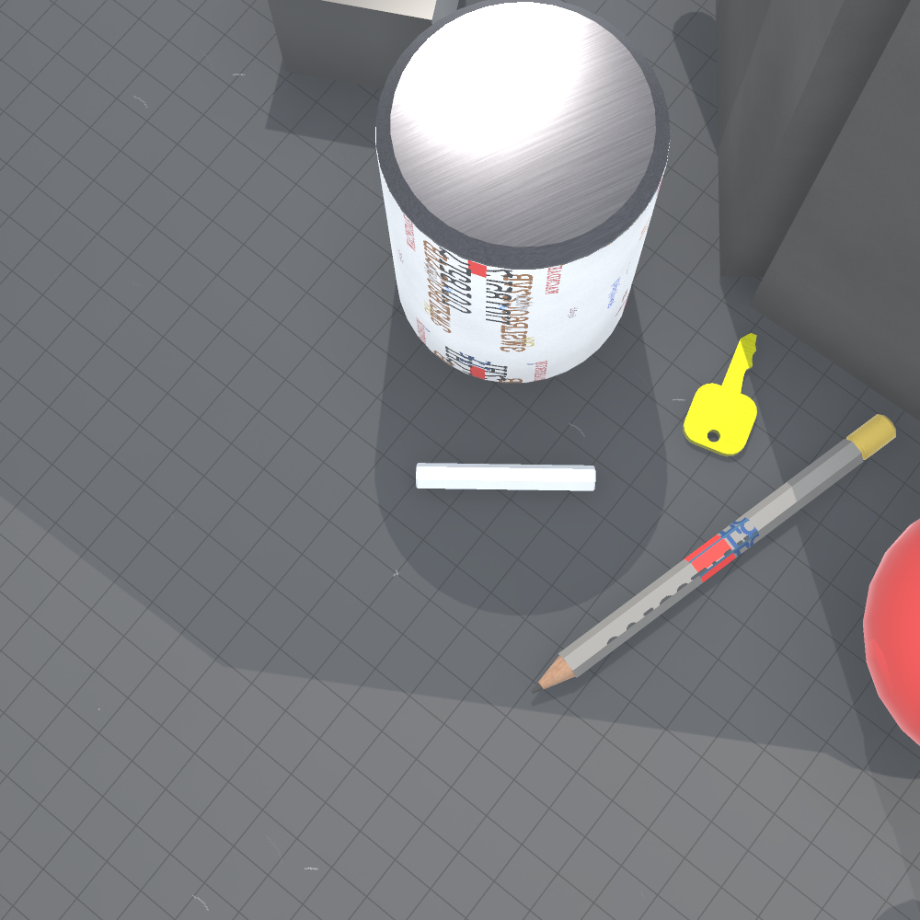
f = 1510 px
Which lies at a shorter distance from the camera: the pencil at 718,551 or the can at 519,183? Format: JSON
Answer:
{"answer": "can"}
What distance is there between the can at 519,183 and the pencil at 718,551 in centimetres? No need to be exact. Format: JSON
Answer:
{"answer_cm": 14}
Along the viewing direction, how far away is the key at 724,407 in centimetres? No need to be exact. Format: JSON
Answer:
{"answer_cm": 47}
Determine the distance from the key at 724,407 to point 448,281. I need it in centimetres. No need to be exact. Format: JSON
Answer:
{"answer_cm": 12}
